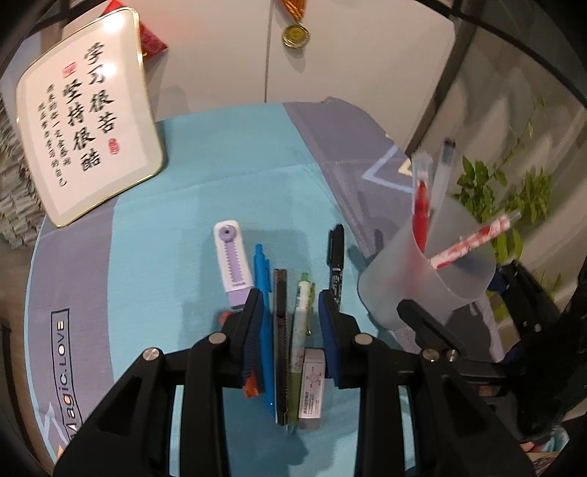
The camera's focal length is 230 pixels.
Let me know the depth of the surface at (172, 138).
Answer:
I'd estimate 0.272 meters.
How far does the surface at (212, 272) lie from the point of view of this shot?
Answer:
The depth is 0.182 meters.
Estimate the distance that separates the surface at (212, 272) and the surface at (172, 138).
Answer:
Close to 0.226 meters.
Tell me if the surface at (132, 296) is nearer to the camera than 0.3 meters.
Answer:
yes
what is distance of the surface at (217, 315) to the camera
Answer:
0.165 meters, roughly.
Does the gap between the lens and the surface at (122, 119) exceed 0.09 meters?
Answer:
yes
